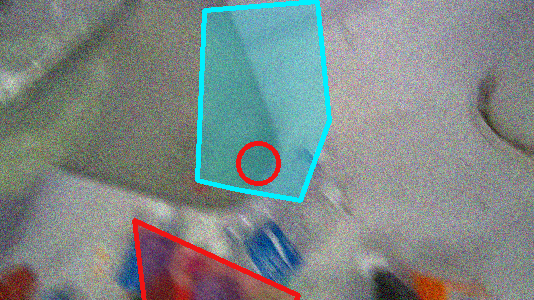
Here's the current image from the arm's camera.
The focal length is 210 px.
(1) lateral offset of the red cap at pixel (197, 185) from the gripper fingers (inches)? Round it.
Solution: left by 3
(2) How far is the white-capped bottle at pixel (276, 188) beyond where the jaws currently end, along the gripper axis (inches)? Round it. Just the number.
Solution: 7
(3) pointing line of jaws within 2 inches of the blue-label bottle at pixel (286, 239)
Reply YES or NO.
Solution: NO
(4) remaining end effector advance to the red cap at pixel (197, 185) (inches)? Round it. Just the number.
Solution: 6
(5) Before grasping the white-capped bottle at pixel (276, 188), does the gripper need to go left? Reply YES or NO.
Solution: NO
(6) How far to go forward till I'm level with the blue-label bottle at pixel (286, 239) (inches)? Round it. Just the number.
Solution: 5
